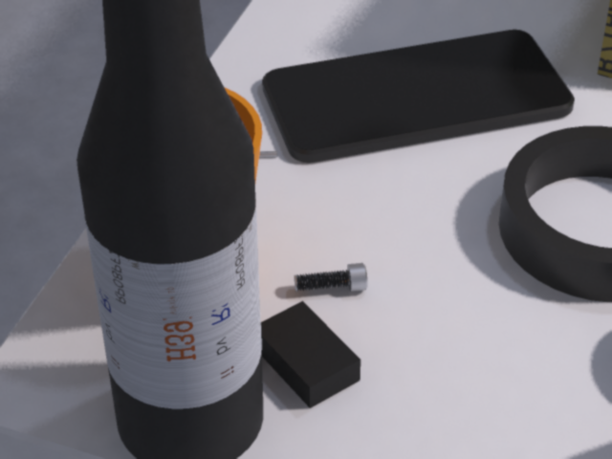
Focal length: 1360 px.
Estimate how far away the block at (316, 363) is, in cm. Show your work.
Real size ≈ 4.4 cm
Opposite edges: (272, 316), (341, 390)
Apparent size = √((341 − 272)² + (390 − 316)²) = 101 px
Distance = focal length × real size / apparent size = 1360 × 4.4 / 101 = 59.2 cm
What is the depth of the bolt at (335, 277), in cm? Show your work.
Real size ≈ 3.2 cm
Opposite edges: (295, 277), (366, 277)
Apparent size = 366 − 295 = 71 px
Distance = focal length × real size / apparent size = 1360 × 3.2 / 71 = 61.3 cm
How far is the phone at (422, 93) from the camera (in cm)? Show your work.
Real size ≈ 15.2 cm
Opposite edges: (275, 118), (557, 71)
Apparent size = √((557 − 275)² + (118 − 71)²) = 286 px
Distance = focal length × real size / apparent size = 1360 × 15.2 / 286 = 72.3 cm
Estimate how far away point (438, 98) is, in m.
0.695
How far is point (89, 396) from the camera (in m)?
0.561
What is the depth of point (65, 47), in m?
2.187
